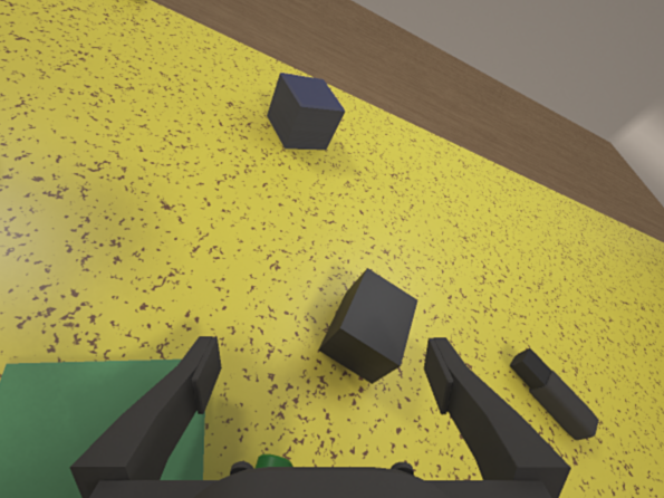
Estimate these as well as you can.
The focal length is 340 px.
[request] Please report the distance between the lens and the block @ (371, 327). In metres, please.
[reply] In camera coordinates, the block @ (371, 327) has a depth of 0.160 metres.
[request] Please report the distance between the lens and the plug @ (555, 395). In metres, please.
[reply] In camera coordinates, the plug @ (555, 395) has a depth of 0.203 metres.
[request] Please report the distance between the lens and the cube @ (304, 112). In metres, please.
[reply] In camera coordinates, the cube @ (304, 112) has a depth of 0.238 metres.
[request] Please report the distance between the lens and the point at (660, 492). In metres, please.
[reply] In camera coordinates, the point at (660, 492) has a depth of 0.209 metres.
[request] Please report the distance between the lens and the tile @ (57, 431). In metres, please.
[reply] In camera coordinates, the tile @ (57, 431) has a depth of 0.110 metres.
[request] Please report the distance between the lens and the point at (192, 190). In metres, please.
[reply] In camera coordinates, the point at (192, 190) has a depth of 0.200 metres.
